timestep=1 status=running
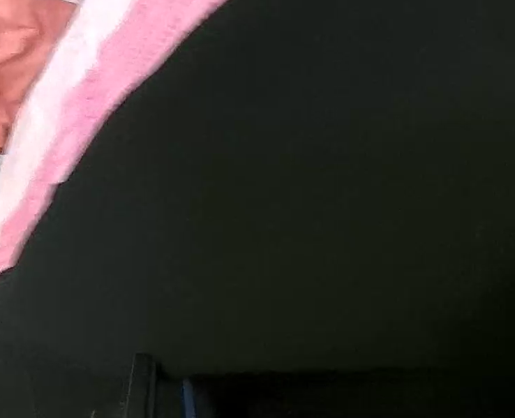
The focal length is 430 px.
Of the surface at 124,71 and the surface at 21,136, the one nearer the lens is the surface at 124,71.
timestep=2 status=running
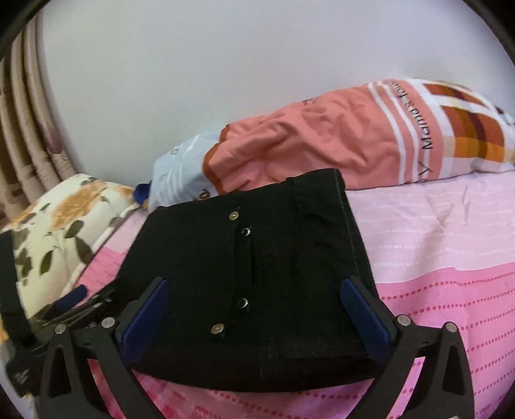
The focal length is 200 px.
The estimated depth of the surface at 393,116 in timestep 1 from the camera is 0.108 m.
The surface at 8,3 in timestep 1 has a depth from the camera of 0.365 m.
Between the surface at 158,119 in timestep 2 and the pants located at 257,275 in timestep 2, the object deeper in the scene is the surface at 158,119 in timestep 2.
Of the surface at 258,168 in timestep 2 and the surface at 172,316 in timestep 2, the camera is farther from the surface at 258,168 in timestep 2.
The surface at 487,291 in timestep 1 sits 0.086 m from the camera.
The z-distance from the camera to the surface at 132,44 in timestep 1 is 0.255 m.
